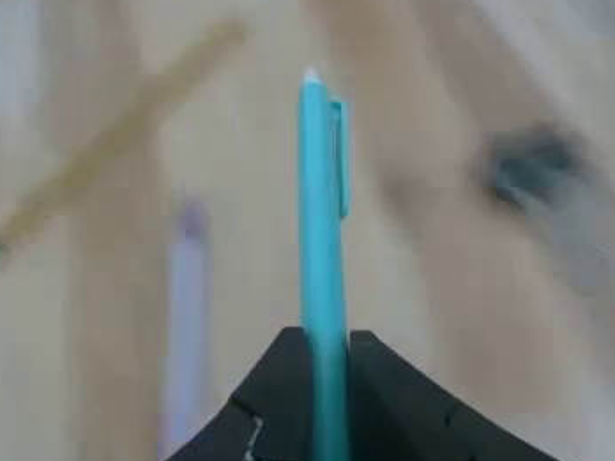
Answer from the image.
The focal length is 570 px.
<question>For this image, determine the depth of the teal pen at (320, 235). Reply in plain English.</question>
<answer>Maybe 11.0 cm.</answer>
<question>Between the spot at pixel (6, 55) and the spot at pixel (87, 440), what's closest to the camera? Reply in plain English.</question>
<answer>the spot at pixel (87, 440)</answer>
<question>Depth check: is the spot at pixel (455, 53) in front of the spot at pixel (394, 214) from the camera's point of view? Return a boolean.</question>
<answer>False</answer>
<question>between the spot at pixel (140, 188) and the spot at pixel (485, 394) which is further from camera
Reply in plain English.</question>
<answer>The spot at pixel (140, 188), it's more distant.</answer>
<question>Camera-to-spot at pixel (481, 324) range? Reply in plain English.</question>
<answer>It's 20.4 cm away.</answer>
